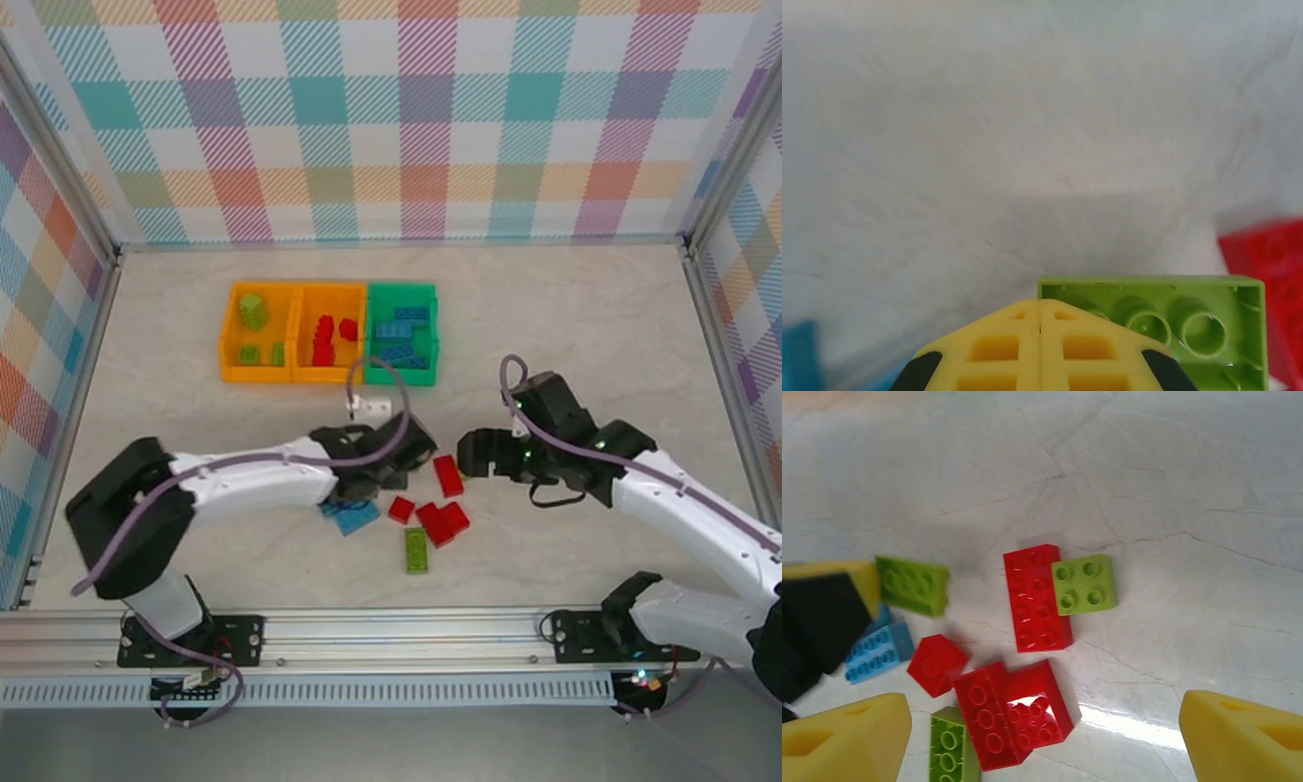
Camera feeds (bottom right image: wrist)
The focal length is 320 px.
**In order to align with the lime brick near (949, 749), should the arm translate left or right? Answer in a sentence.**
To line up with the lime brick near (949, 749), the gripper must shift left.

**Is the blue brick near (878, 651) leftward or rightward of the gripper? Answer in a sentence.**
The blue brick near (878, 651) is positioned to the gripper's left.

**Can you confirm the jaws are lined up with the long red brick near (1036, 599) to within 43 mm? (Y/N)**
Y

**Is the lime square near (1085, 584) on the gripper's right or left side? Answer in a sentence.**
To reach the lime square near (1085, 584), the hand has to go right.

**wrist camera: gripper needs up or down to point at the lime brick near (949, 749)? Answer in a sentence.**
From the wrist cam's viewpoint, getting the tool on the lime brick near (949, 749) means going down.

